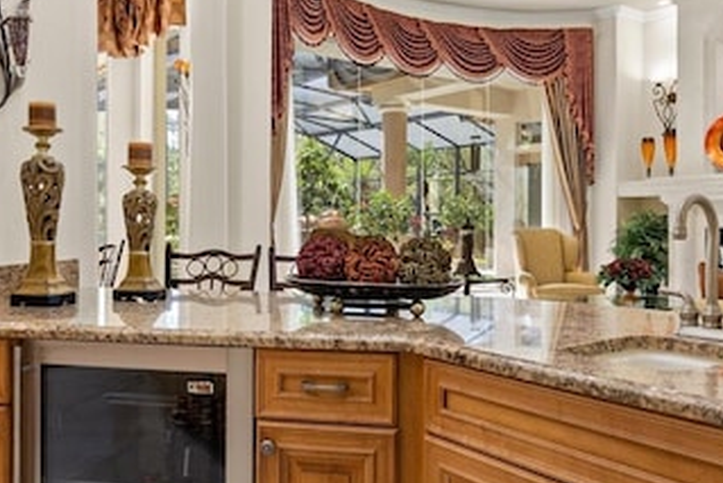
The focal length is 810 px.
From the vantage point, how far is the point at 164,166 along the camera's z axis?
6.03m

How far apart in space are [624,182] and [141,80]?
4719mm

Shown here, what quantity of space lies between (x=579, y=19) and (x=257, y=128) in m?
4.78

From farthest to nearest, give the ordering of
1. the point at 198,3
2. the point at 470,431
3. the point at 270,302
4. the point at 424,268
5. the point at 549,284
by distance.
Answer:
the point at 549,284
the point at 198,3
the point at 270,302
the point at 424,268
the point at 470,431

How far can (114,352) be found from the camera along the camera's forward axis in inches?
72.9

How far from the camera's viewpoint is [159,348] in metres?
1.83

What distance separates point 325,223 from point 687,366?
116 centimetres

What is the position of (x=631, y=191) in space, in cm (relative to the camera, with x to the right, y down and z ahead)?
(263, -49, 789)

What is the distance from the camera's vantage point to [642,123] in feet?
27.0

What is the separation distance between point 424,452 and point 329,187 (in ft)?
17.2

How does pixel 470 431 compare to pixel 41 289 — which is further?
pixel 41 289

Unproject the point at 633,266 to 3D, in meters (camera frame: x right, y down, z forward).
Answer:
(1.56, 0.14, 4.65)

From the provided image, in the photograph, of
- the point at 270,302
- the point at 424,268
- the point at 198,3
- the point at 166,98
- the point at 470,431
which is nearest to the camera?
the point at 470,431

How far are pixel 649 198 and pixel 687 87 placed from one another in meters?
1.25

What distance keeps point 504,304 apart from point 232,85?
261 centimetres

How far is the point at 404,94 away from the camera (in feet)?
25.2

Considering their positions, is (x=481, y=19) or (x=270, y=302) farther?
(x=481, y=19)

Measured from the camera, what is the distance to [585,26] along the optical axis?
8193 millimetres

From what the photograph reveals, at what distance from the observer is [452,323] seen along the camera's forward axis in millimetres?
1961

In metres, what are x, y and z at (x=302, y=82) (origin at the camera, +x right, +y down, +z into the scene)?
(-0.49, -1.33, 6.75)

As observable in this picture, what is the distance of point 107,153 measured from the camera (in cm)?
646

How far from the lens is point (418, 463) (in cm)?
170

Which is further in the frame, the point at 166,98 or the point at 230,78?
the point at 166,98
